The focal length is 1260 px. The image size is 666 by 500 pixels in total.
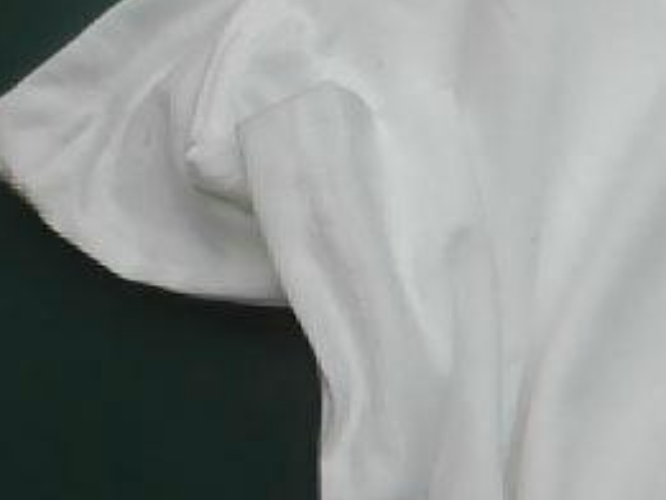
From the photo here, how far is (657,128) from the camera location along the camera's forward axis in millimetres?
363

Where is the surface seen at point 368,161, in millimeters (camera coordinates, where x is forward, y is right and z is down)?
(346, 10, -24)

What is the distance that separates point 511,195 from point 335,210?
2.50 inches

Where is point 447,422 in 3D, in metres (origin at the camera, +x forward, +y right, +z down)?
(0.330, 0.030, 0.045)

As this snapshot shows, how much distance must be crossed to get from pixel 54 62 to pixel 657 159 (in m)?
0.176

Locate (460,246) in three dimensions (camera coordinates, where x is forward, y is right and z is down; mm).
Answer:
(356, 36, -1)

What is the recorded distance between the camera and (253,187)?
327 millimetres

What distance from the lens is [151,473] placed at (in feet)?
1.167

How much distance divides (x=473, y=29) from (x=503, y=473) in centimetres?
13.2

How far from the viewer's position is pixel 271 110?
0.333 meters

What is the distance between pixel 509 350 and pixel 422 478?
5.3cm

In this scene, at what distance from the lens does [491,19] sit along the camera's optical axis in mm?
376

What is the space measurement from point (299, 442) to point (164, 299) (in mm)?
56

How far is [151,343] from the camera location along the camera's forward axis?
364 millimetres

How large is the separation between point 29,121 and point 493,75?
133mm

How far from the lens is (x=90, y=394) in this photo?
36.3 cm

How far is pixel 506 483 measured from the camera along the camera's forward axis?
0.344m

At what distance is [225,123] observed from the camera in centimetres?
35.9
